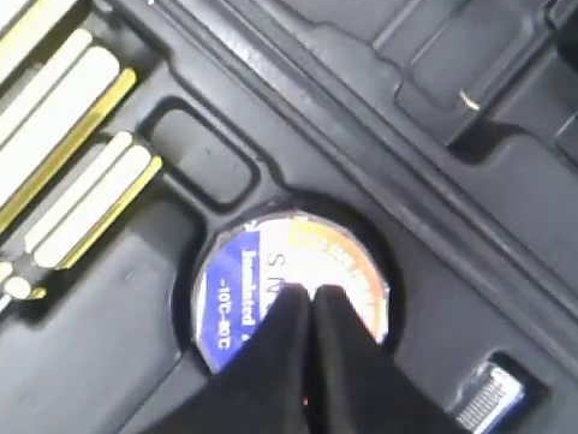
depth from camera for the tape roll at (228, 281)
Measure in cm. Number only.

15.6

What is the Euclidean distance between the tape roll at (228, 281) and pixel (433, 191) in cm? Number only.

5.9

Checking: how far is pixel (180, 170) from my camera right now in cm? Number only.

17.1

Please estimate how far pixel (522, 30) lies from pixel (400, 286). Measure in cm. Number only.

8.6

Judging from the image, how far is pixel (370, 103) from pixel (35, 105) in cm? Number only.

8.6

